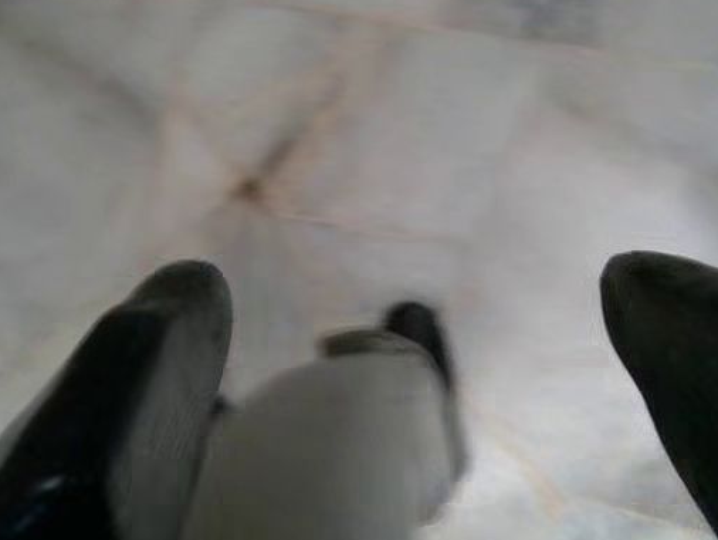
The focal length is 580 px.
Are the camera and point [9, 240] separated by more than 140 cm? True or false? false
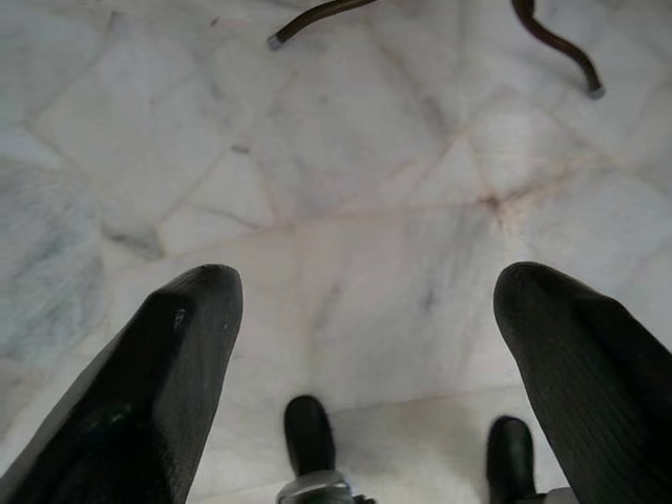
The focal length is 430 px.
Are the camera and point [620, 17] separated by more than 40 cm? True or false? true
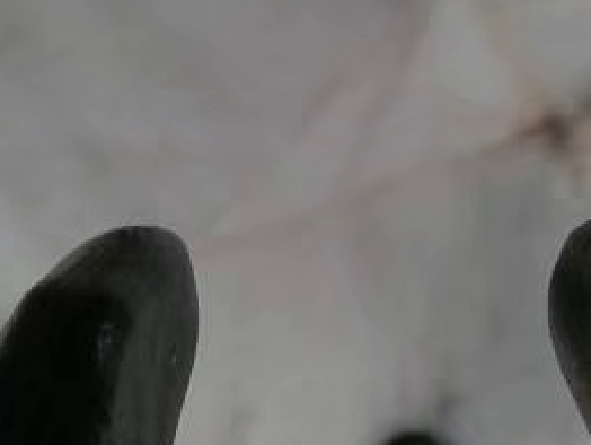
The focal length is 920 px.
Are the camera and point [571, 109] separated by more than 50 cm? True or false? true
